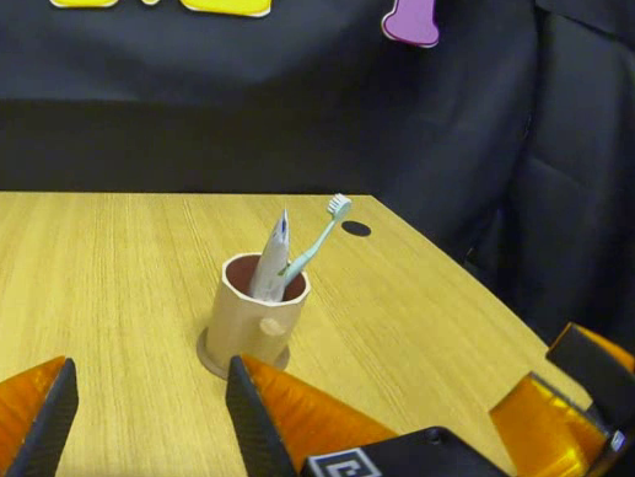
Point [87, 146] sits 16.8 in from the camera.
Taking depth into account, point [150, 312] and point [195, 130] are 11.5 in apart.
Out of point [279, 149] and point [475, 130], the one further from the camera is point [475, 130].
